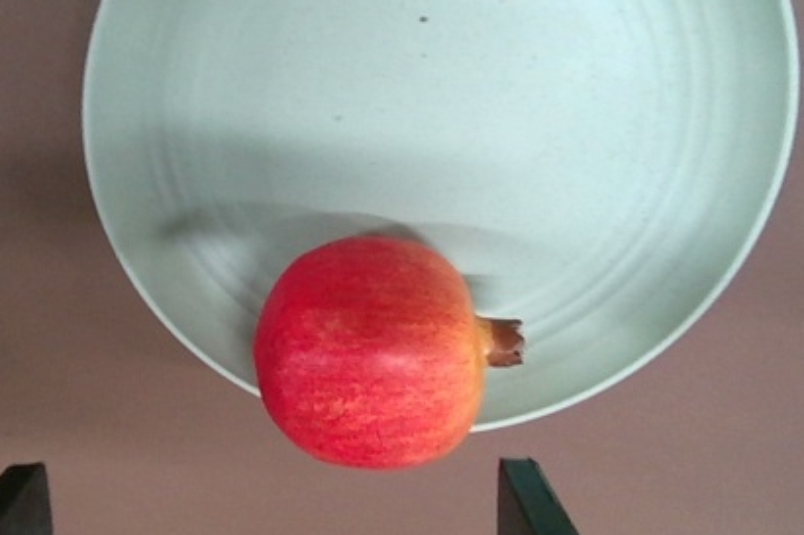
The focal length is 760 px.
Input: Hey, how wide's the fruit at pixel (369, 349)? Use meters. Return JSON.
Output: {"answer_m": 0.078}
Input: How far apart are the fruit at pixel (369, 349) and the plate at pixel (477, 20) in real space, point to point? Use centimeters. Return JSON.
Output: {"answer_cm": 10.9}
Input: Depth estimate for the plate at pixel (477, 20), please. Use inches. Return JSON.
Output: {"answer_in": 9.6}
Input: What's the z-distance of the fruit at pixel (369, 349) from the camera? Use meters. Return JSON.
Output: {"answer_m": 0.226}
